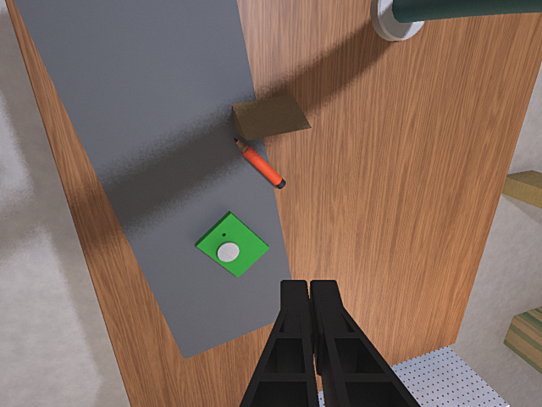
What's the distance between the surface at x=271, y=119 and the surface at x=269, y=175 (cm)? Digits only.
8.9
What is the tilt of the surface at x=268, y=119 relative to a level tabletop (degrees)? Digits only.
57
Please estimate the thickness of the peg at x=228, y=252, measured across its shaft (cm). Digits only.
3.6
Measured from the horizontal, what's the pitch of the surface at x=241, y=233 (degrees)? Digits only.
0
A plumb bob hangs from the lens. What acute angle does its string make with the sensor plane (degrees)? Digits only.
59
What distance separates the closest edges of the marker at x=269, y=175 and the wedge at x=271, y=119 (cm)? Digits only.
0.9
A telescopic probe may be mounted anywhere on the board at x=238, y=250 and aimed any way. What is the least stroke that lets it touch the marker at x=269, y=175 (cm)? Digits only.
7.9
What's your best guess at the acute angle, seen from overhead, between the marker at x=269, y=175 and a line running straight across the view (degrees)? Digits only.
47
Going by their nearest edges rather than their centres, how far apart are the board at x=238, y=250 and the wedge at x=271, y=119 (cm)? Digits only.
12.6
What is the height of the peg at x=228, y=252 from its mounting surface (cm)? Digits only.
0.7
